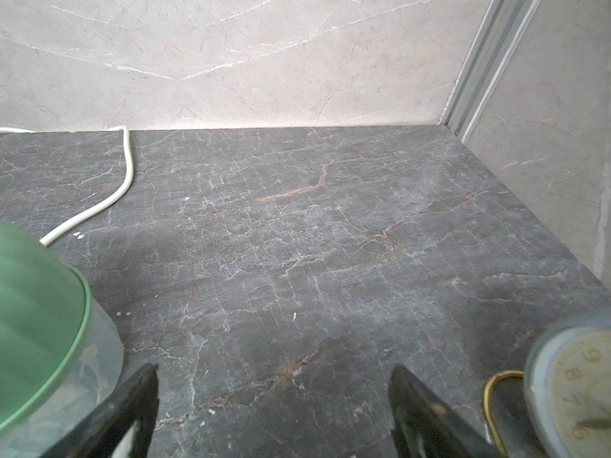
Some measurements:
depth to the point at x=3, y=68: 0.319 m
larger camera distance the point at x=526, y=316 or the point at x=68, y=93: the point at x=68, y=93
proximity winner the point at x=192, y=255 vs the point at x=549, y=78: the point at x=192, y=255
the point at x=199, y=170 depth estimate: 0.308 m
